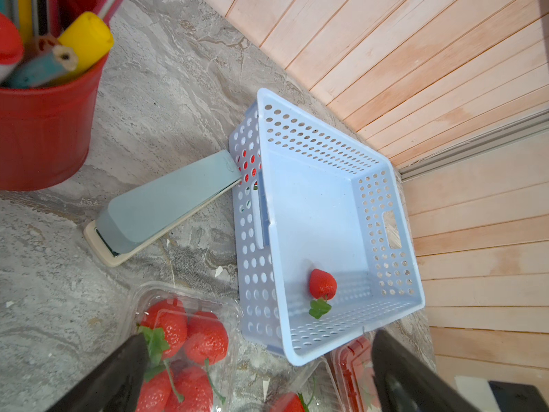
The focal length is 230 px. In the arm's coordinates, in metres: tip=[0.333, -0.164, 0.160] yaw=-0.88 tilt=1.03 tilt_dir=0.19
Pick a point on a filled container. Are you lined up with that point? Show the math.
Filled container: at (184, 349)
Spot straight below the gripper: (168, 328)
Error right in the picture ≈ 0.016 m
Error up in the picture ≈ -0.015 m
Picture right, in the arm's axes = (cos(yaw), sin(yaw)) = (cos(-0.88), sin(-0.88)) = (0.637, -0.771)
Picture up, in the arm's axes = (-sin(yaw), cos(yaw)) = (0.771, 0.637)
Move = error right × picture right + error up × picture up = 0.016 × (0.637, -0.771) + (-0.015) × (0.771, 0.637) = (-0.001, -0.022) m
Target = tip + move = (0.333, -0.164) + (-0.001, -0.022) = (0.332, -0.186) m
Length of the move = √((-0.001)² + (-0.022)²) = 0.022 m
Lined up (within 0.02 m)? 0.022 ≥ 0.02, so no
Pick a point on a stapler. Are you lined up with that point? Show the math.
Stapler: at (163, 203)
Spot straight below the gripper: (168, 328)
Error right in the picture ≈ -0.023 m
Error up in the picture ≈ 0.080 m
Picture right, in the arm's axes = (cos(yaw), sin(yaw)) = (cos(-0.88), sin(-0.88)) = (0.637, -0.771)
Picture up, in the arm's axes = (-sin(yaw), cos(yaw)) = (0.771, 0.637)
Move = error right × picture right + error up × picture up = -0.023 × (0.637, -0.771) + 0.080 × (0.771, 0.637) = (0.047, 0.069) m
Target = tip + move = (0.333, -0.164) + (0.047, 0.069) = (0.380, -0.095) m
Length of the move = √(0.047² + 0.069²) = 0.083 m
Lined up (within 0.02 m)? 0.083 ≥ 0.02, so no
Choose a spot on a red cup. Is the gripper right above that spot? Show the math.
Red cup: at (12, 136)
Spot straight below the gripper: (168, 328)
Error right in the picture ≈ -0.104 m
Error up in the picture ≈ 0.086 m
Picture right, in the arm's axes = (cos(yaw), sin(yaw)) = (cos(-0.88), sin(-0.88)) = (0.637, -0.771)
Picture up, in the arm's axes = (-sin(yaw), cos(yaw)) = (0.771, 0.637)
Move = error right × picture right + error up × picture up = -0.104 × (0.637, -0.771) + 0.086 × (0.771, 0.637) = (0.000, 0.135) m
Target = tip + move = (0.333, -0.164) + (0.000, 0.135) = (0.333, -0.029) m
Length of the move = √(0.000² + 0.135²) = 0.135 m
Lined up (within 0.02 m)? 0.135 ≥ 0.02, so no
